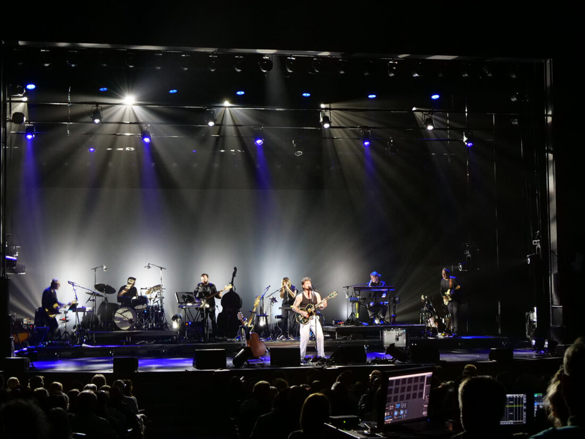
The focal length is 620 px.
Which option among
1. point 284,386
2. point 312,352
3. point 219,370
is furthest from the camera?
point 312,352

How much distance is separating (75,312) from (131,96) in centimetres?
556

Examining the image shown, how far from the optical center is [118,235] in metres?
17.8

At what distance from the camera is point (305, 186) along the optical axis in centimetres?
1858

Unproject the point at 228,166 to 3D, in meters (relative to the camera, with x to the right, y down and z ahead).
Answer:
(-1.86, -1.54, 18.16)

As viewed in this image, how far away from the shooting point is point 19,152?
55.2 feet

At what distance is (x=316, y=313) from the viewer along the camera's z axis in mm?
11719

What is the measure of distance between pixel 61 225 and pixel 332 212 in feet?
25.5

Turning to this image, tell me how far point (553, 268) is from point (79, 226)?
12.4m

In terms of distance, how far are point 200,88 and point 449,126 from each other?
23.1 ft

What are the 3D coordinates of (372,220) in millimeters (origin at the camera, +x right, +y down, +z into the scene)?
(2389, 32, 18672)

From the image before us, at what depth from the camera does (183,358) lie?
1294 cm

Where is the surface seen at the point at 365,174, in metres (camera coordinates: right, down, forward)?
(2.17, -1.35, 18.61)

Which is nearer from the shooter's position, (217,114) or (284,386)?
(284,386)

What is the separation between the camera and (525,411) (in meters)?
4.99

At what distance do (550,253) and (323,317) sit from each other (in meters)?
7.00

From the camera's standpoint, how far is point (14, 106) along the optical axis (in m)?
15.4

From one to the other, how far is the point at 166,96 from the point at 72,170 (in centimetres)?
411

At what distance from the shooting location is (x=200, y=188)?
1820 centimetres

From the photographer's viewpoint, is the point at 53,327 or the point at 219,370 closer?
the point at 219,370

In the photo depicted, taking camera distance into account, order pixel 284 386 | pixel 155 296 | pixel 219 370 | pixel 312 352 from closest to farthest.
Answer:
pixel 284 386, pixel 219 370, pixel 312 352, pixel 155 296

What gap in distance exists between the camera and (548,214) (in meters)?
12.1
